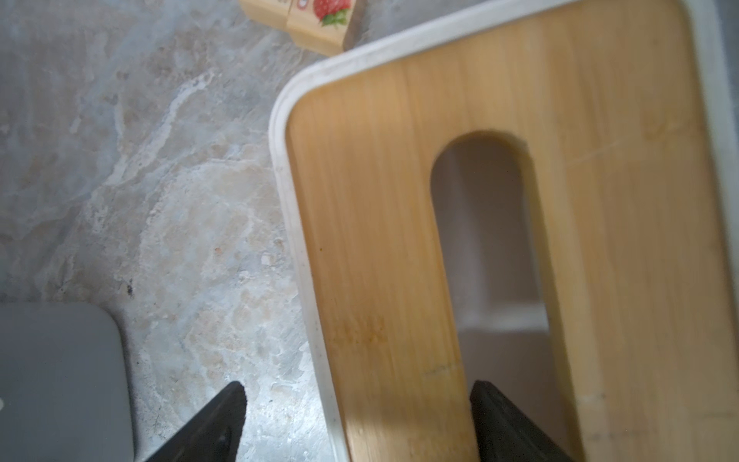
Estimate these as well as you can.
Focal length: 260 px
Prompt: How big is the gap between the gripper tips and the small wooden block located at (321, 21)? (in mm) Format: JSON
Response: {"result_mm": 160}

